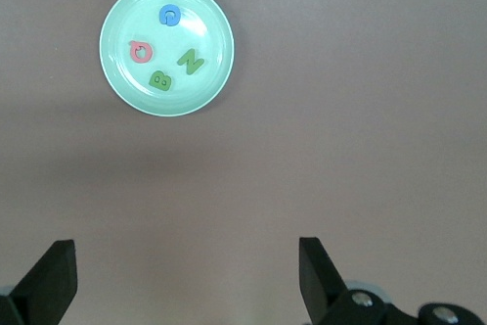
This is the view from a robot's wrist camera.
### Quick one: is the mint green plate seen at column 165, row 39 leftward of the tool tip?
yes

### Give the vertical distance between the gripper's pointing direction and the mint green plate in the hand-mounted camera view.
up by 11.4 centimeters

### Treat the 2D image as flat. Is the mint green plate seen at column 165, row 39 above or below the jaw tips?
above

